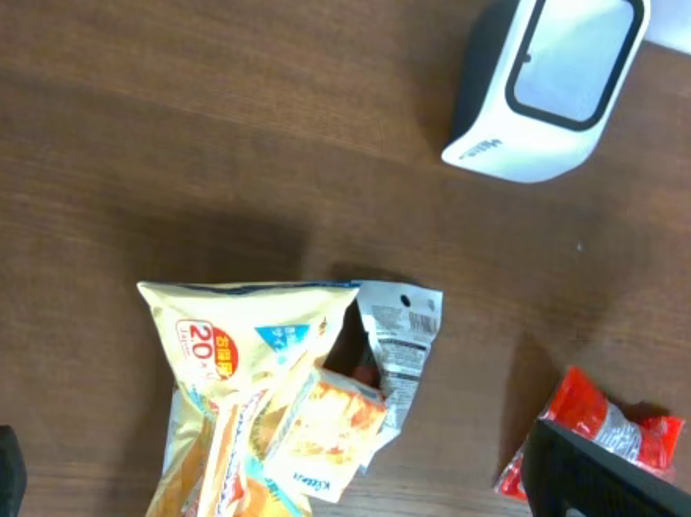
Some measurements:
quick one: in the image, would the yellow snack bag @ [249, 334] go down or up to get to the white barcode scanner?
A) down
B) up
B
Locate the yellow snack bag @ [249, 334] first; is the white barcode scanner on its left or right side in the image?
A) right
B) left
A
